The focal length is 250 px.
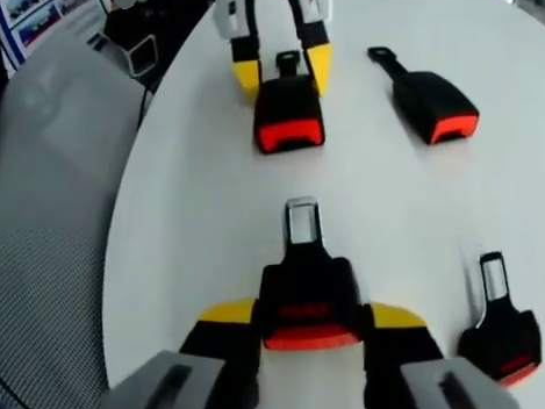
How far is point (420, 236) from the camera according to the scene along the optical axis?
0.420 ft

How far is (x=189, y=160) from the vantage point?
204 mm

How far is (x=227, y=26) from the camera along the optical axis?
0.530 ft

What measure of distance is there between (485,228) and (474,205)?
0.060 ft

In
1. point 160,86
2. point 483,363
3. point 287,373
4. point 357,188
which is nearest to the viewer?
point 483,363

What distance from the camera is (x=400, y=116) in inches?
6.78

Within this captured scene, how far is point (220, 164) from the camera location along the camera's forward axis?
192mm

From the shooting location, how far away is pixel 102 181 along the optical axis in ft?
0.734

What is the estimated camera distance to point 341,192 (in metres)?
0.155

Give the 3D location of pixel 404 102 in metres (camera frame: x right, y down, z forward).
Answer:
(0.105, -0.083, 0.164)

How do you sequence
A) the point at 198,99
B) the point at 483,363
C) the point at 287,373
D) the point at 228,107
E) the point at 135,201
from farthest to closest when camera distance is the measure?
the point at 198,99
the point at 228,107
the point at 135,201
the point at 287,373
the point at 483,363

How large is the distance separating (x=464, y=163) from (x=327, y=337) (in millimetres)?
155

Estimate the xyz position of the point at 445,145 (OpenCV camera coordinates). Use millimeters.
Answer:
(132, -45, 150)

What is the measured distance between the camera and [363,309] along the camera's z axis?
106 millimetres

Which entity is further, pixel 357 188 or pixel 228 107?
pixel 228 107

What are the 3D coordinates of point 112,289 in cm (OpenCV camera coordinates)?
(-13.7, 7.1, 16.5)

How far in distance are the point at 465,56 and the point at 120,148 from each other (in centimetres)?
45.1

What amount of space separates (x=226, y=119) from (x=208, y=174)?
63mm

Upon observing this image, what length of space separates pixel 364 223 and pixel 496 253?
0.088m

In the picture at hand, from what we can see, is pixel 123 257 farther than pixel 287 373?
Yes

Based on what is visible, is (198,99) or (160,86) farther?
(160,86)

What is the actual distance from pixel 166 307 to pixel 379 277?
139 millimetres

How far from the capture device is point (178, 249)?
16.6 cm
